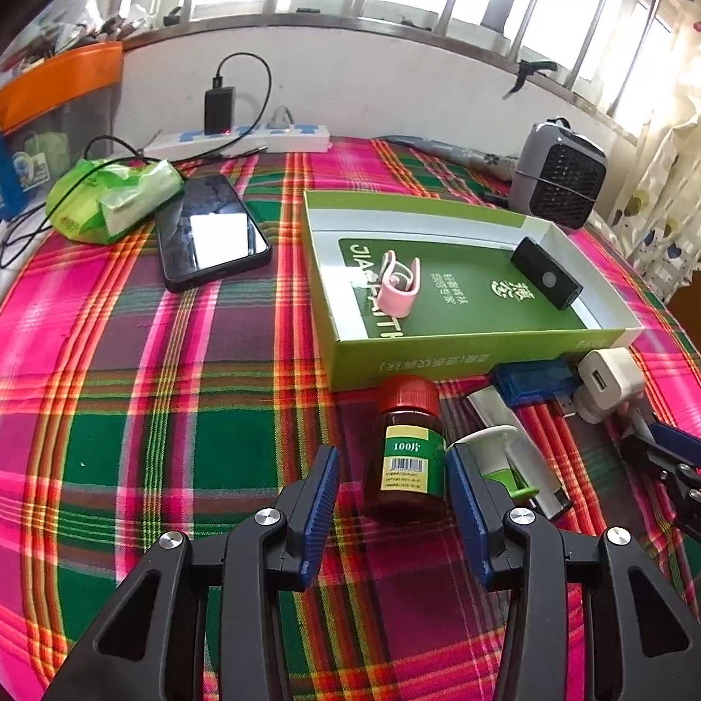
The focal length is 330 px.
Of the phone seen at (210, 237) and the brown medicine bottle seen at (405, 473), the more remote from the camera is the phone.
The brown medicine bottle seen at (405, 473) measures 2.7 centimeters across.
Of the power strip seen at (300, 137) and the green packet seen at (150, 188), the one in front from the camera's view is the green packet.
